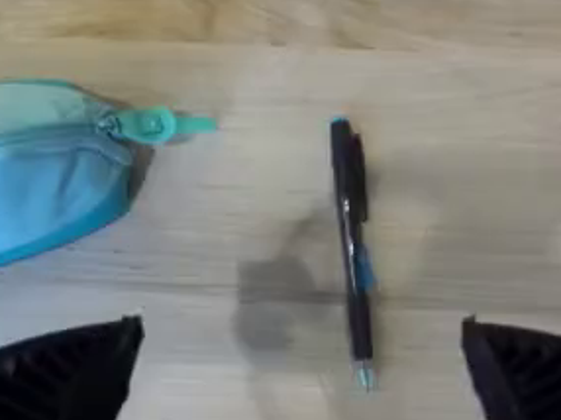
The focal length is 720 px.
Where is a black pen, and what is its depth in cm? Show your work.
Pixel: (350, 254)
Edge pixels: (342, 117), (371, 387)
Size in the image = sqrt((371 - 342)**2 + (387 - 117)**2) = 272 px
Real size ~ 14.6 cm
Depth = focal length * real size / size in the image = 720 * 14.6 / 272 = 38.6 cm
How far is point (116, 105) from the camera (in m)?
0.393
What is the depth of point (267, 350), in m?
0.398
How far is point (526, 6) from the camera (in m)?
0.376
